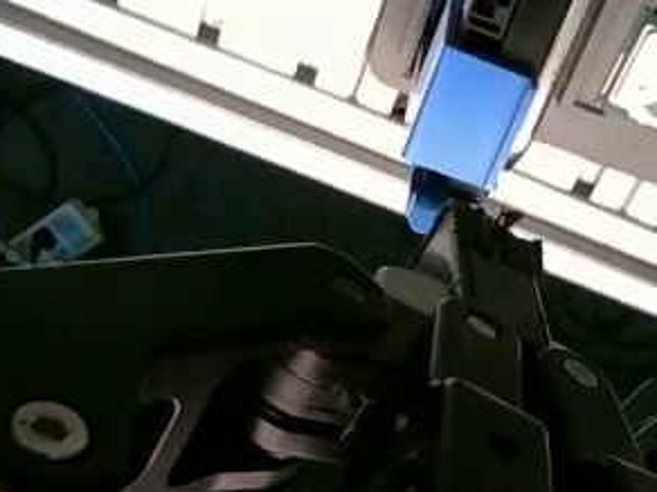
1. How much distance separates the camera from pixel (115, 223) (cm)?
Roughly 132.9 centimeters.
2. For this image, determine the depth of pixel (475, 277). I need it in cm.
Roughly 14.0 centimeters.
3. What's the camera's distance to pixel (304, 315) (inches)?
Roughly 4.2 inches.
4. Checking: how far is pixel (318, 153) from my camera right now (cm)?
Roughly 36.6 centimeters.
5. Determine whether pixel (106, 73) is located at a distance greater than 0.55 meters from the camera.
Nope.
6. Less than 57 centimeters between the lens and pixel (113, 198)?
Nope.
